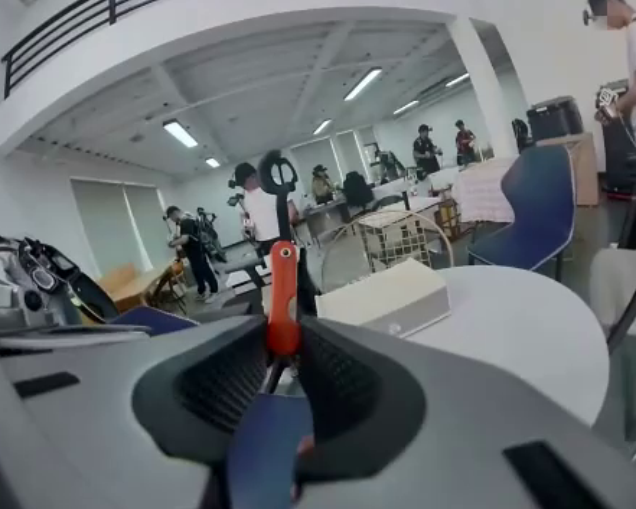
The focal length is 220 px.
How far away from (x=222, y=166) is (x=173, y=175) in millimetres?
1162

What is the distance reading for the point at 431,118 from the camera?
4048 millimetres

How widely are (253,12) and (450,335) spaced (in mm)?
2159

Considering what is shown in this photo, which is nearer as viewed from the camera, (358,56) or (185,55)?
(185,55)

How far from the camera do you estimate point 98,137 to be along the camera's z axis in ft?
6.04

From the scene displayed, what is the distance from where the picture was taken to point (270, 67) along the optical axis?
2131mm

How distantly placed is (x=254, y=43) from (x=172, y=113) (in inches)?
56.59

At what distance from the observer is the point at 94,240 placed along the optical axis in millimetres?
2212

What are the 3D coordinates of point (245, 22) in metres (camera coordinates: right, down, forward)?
(-0.500, -1.735, 1.006)

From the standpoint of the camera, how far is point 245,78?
2.19 m

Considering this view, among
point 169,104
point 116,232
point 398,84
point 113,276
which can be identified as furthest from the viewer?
point 398,84

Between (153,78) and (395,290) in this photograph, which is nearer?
(395,290)

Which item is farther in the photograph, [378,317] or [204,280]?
[204,280]

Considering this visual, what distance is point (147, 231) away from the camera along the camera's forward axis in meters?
3.81

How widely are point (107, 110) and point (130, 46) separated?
127.9 centimetres

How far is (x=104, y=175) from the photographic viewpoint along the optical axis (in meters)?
2.45

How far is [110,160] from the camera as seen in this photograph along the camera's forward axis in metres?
2.60

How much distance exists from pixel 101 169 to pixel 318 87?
159.67 inches

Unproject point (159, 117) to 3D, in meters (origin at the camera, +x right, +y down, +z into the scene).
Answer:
(-2.136, -1.795, 2.080)

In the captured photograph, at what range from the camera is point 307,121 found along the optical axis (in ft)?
13.78

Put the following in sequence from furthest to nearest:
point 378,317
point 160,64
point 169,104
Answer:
point 169,104 > point 160,64 > point 378,317

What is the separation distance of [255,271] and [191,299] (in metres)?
2.71

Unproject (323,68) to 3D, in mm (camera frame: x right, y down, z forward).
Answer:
(155, -2539, 2334)
